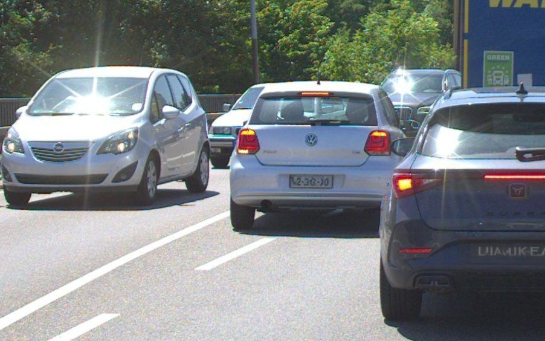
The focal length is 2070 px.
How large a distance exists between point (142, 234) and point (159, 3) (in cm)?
3354

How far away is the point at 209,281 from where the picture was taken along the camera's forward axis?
15538 mm

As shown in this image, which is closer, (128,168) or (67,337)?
(67,337)

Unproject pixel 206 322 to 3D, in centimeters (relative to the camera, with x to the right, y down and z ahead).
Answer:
(-41, 94, 1297)

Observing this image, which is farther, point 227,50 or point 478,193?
point 227,50

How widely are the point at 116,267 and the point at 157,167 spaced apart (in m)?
7.15

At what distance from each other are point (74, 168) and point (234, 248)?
18.4 feet

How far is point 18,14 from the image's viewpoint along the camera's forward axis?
55.7 metres

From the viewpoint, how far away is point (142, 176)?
2351cm

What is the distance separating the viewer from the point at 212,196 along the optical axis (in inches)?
1003

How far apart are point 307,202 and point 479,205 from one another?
7.94 metres

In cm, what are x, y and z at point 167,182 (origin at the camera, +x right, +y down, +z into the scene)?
(-120, 14, 2390)

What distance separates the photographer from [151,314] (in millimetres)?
13461

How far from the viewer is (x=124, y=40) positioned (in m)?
52.1

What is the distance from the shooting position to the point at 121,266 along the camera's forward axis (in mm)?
16573

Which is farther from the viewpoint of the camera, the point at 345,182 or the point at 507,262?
the point at 345,182

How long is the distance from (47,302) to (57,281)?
1.34 m

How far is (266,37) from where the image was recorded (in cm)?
5777

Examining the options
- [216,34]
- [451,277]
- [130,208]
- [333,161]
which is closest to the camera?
[451,277]

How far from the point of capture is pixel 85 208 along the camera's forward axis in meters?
23.2

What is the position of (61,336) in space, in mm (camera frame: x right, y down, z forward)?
(-1236, 965, 12222)

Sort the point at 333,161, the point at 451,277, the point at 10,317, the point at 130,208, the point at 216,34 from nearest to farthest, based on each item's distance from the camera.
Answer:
the point at 451,277
the point at 10,317
the point at 333,161
the point at 130,208
the point at 216,34

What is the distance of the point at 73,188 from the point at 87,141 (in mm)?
562
